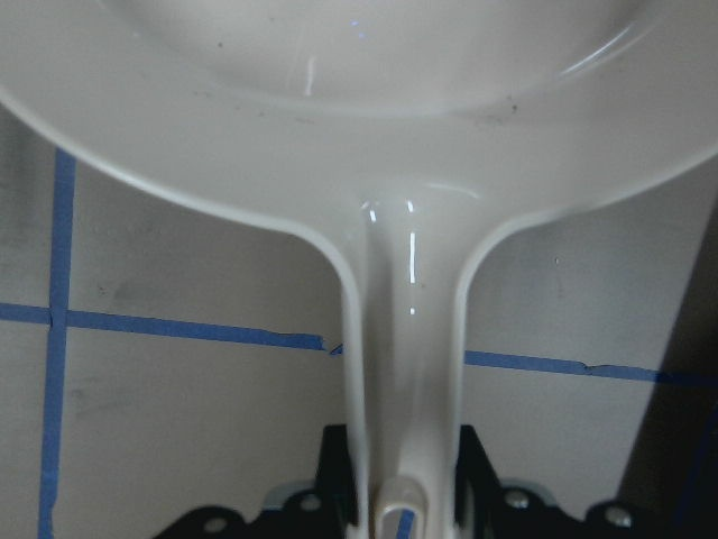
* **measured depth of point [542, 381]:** 14.6 in
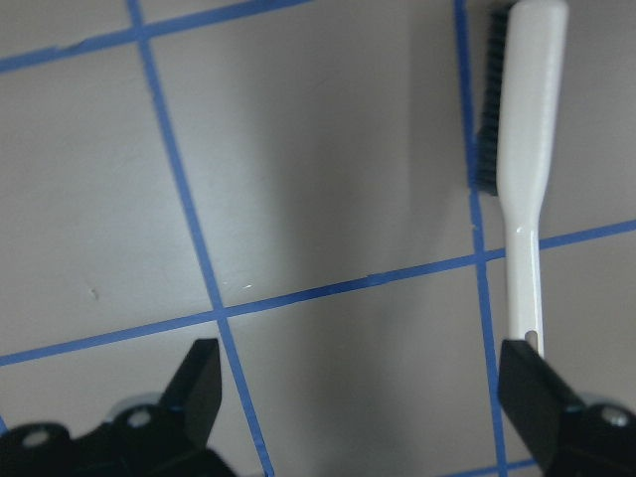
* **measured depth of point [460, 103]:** 14.6 in
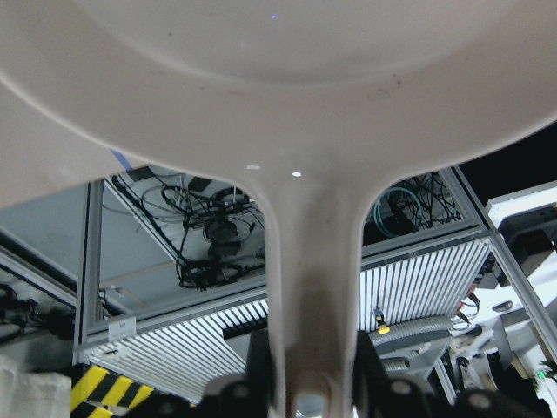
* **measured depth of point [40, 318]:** 88.6 in
